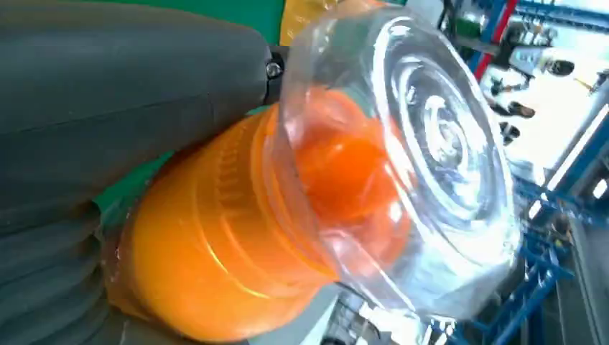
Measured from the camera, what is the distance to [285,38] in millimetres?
422

